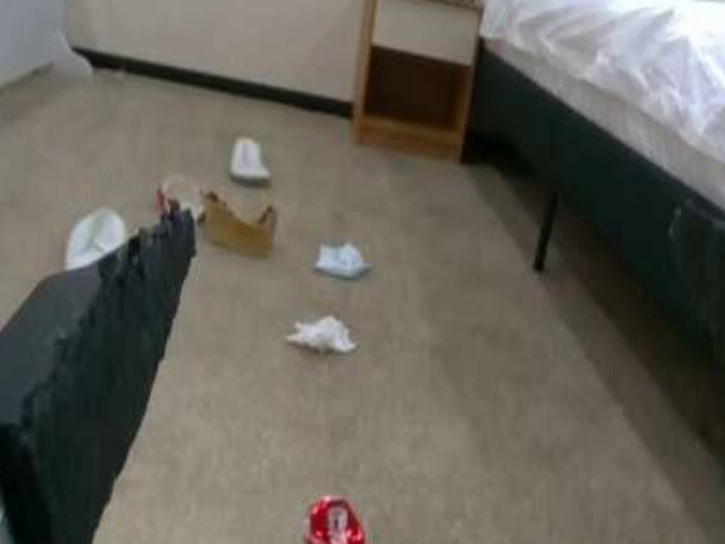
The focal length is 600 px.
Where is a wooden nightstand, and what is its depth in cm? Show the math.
Position in the image: (419, 38)
Edge pixels: (359, 62), (472, 76)
Size in pixels = sqrt((472 - 359)^2 + (76 - 62)^2) = 114 px
Actual size ≈ 41.7 cm
Depth = focal length * actual size / size in pixels = 600 * 41.7 / 114 = 219.5 cm
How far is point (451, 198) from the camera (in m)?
1.87
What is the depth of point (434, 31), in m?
2.09
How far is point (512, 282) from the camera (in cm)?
145.6
